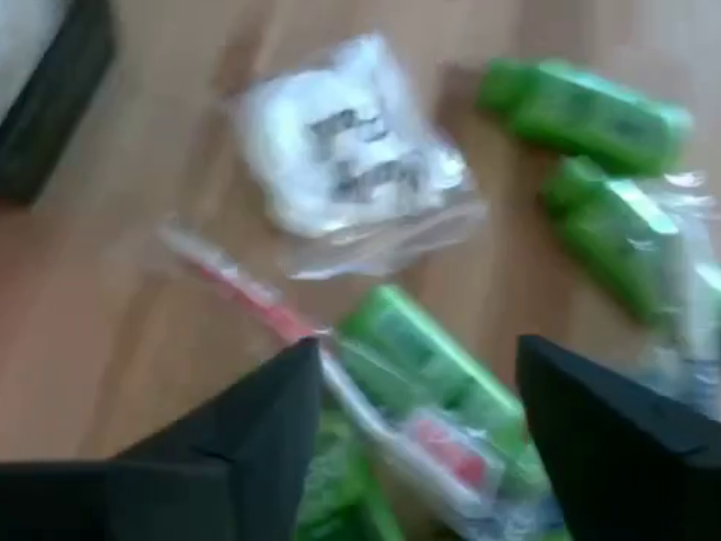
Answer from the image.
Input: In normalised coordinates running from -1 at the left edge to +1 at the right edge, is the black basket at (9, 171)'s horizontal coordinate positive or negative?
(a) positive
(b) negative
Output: (b) negative
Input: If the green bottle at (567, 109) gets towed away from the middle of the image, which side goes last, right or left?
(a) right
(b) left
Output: (b) left
